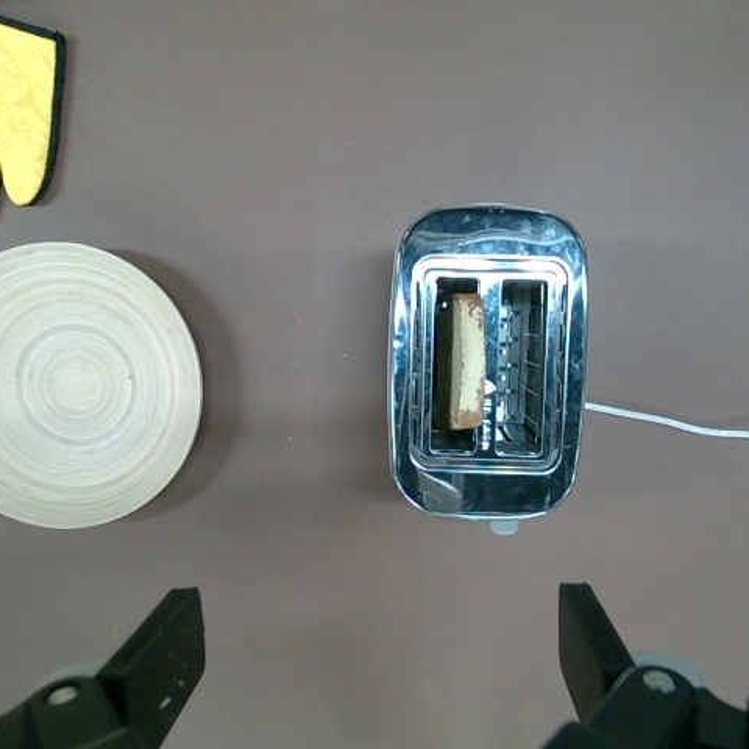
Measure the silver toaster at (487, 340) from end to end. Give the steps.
True size ~ 24.7 cm
Edge pixels: (483, 519), (491, 204)
Size in the image = sqrt((491 - 483)**2 + (519 - 204)**2) = 315 px
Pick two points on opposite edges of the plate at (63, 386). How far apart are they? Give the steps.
True size ~ 30.1 cm
Edge pixels: (60, 244), (60, 526)
Size in the image = 526 - 244 = 282 px
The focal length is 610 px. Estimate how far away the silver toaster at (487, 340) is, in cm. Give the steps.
Depth = focal length * true size / size in the image = 610 * 24.7 / 315 = 47.8 cm
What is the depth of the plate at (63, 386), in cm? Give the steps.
Depth = focal length * true size / size in the image = 610 * 30.1 / 282 = 65.1 cm
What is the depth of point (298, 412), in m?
0.664
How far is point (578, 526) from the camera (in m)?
0.664
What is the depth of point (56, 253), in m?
0.623
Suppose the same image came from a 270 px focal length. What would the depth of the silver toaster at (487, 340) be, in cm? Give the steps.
Depth = focal length * true size / size in the image = 270 * 24.7 / 315 = 21.2 cm
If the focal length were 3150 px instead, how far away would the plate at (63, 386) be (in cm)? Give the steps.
Depth = focal length * true size / size in the image = 3150 * 30.1 / 282 = 336.2 cm
